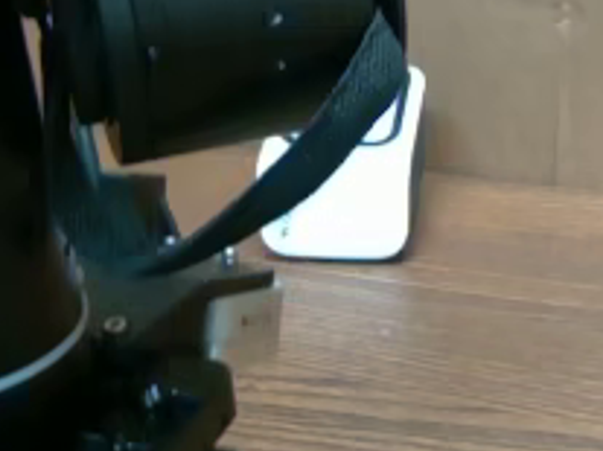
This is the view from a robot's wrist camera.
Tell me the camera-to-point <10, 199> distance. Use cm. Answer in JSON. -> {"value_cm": 18.5}
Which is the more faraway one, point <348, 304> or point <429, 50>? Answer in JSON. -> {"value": "point <429, 50>"}
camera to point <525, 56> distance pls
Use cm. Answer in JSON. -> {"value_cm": 61.0}
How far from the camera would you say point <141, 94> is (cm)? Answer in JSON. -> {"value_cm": 17.3}
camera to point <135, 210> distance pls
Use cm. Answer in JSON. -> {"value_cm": 20.9}
